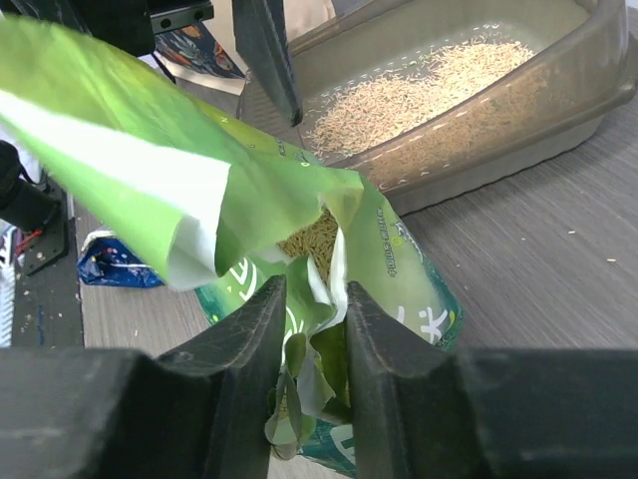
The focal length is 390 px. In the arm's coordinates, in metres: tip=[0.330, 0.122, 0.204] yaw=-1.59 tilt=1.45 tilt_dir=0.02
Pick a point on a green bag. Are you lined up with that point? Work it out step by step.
Green bag: pixel (215, 202)
Where the gripper would land if lowered vertically: (319, 293)
Gap right in the image ≈ -0.017 m
Gap up in the image ≈ 0.011 m
Image right, in the arm's axes = (cos(yaw), sin(yaw)) = (cos(-1.59), sin(-1.59)) = (-0.019, -1.000)
Image up, in the arm's axes = (-sin(yaw), cos(yaw)) = (1.000, -0.019)
Move = gap right · image right + gap up · image up = -0.017 · (-0.019, -1.000) + 0.011 · (1.000, -0.019) = (0.011, 0.017) m
Goal = tip + move = (0.330, 0.122) + (0.011, 0.017) = (0.341, 0.139) m
Distance to move = √(0.011² + 0.017²) = 0.02025 m
Lined up (within 0.02 m)? 0.02025 ≥ 0.02, so no
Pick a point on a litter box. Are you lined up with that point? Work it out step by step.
Litter box: pixel (550, 104)
Where the gripper would land if lowered vertically: (319, 293)
Gap right in the image ≈ 0.147 m
Gap up in the image ≈ 0.174 m
Image right, in the arm's axes = (cos(yaw), sin(yaw)) = (cos(-1.59), sin(-1.59)) = (-0.019, -1.000)
Image up, in the arm's axes = (-sin(yaw), cos(yaw)) = (1.000, -0.019)
Move = gap right · image right + gap up · image up = 0.147 · (-0.019, -1.000) + 0.174 · (1.000, -0.019) = (0.171, -0.150) m
Goal = tip + move = (0.330, 0.122) + (0.171, -0.150) = (0.501, -0.028) m
Distance to move = √(0.171² + (-0.150)²) = 0.227 m
Lined up (within 0.02 m)? 0.227 ≥ 0.02, so no
